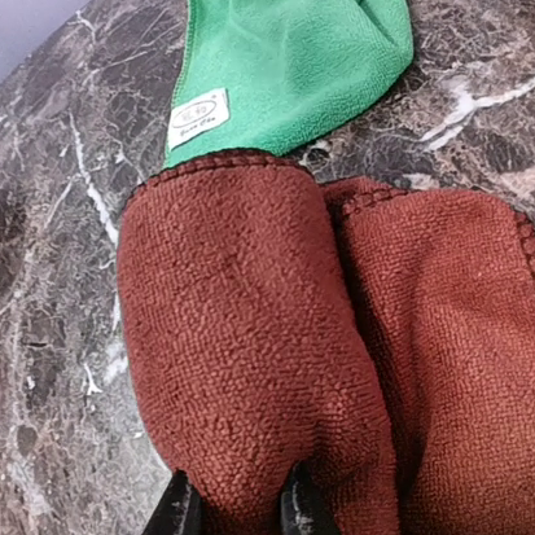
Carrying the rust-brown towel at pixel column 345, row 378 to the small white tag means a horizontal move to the left in the frame.
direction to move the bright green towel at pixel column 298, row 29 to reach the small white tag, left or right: left
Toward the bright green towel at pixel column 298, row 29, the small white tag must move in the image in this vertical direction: up.
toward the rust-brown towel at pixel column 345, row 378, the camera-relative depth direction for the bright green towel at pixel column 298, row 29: closer
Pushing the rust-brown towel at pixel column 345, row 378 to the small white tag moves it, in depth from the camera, farther
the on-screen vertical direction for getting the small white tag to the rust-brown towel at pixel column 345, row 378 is down
